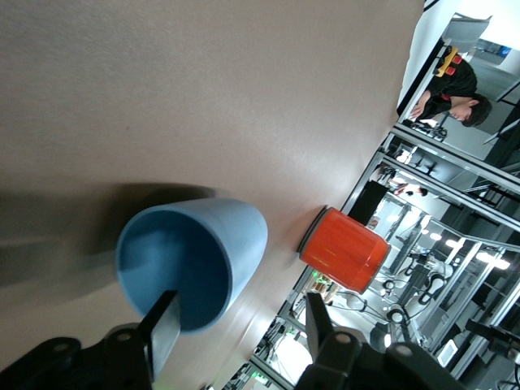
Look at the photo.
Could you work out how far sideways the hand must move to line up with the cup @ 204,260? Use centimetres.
Seen from the wrist camera, the cup @ 204,260 is offset from the fingertips by 3.1 cm left.
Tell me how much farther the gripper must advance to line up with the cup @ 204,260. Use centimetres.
The approach depth from the fingertips to the cup @ 204,260 is about 6.2 cm.
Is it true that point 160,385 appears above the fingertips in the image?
No.
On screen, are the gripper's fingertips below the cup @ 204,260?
Yes.
